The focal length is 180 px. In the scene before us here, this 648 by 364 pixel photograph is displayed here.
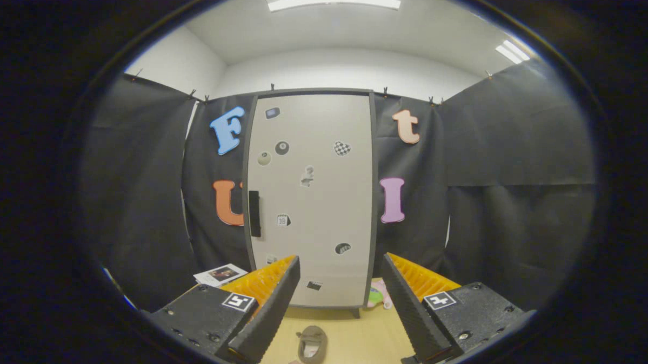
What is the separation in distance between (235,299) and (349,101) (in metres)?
0.54

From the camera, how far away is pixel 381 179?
3.404 feet

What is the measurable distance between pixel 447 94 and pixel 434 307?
1.84 m

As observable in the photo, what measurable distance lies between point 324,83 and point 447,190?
1.28 metres

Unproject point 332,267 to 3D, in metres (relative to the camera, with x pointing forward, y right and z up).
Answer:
(0.444, 0.019, -0.273)

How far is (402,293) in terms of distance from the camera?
8.1 cm

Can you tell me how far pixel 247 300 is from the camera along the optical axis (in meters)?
0.06

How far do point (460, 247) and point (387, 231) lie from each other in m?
0.52

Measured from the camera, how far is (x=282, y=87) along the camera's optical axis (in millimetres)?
1193

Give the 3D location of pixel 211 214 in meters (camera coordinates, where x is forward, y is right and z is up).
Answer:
(1.002, -0.766, -0.230)

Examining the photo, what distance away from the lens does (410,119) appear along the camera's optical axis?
1.05m

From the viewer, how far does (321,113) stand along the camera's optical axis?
467 millimetres

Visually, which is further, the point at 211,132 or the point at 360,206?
the point at 211,132

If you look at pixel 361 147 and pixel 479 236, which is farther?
pixel 479 236

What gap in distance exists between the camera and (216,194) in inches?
39.94

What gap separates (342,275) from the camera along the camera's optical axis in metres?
0.44
